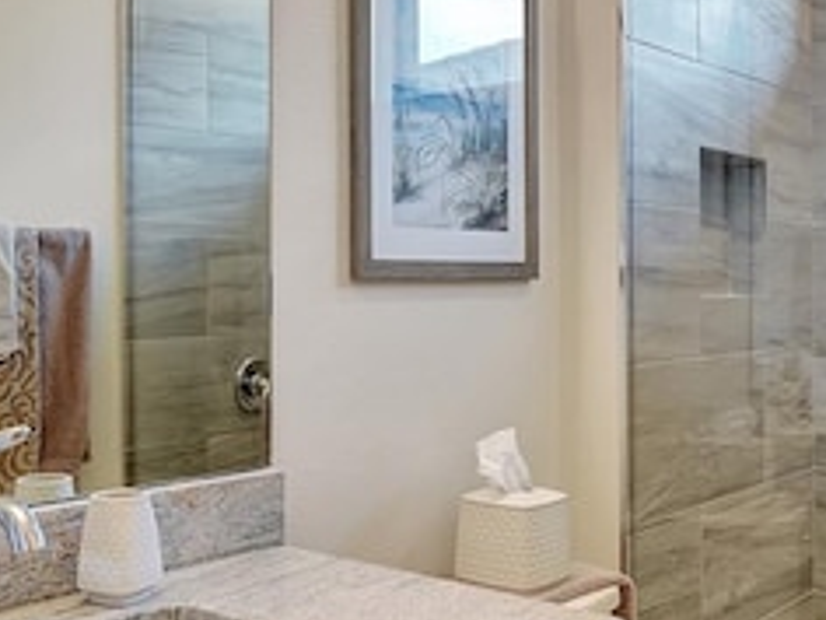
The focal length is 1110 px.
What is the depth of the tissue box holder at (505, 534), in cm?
165.6
